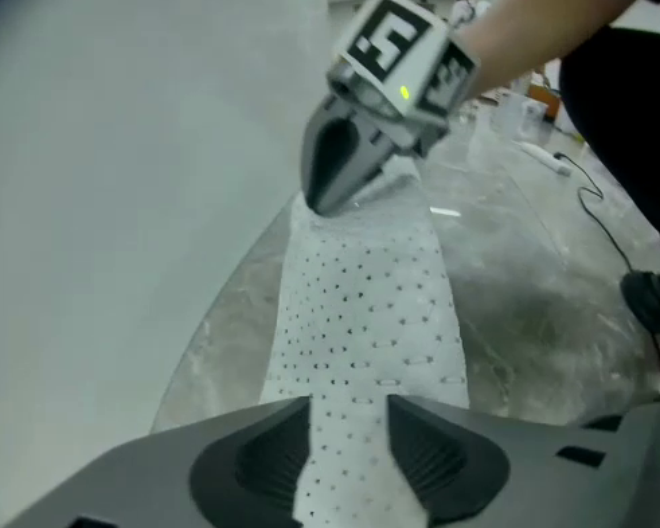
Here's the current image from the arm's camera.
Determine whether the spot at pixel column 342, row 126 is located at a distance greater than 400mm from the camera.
No.
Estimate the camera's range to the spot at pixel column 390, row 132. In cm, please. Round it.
14
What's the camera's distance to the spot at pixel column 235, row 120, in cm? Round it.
26
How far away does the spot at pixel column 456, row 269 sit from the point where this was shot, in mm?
240
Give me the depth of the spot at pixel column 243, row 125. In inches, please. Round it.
11
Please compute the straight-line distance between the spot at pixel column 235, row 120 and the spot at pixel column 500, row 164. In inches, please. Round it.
28
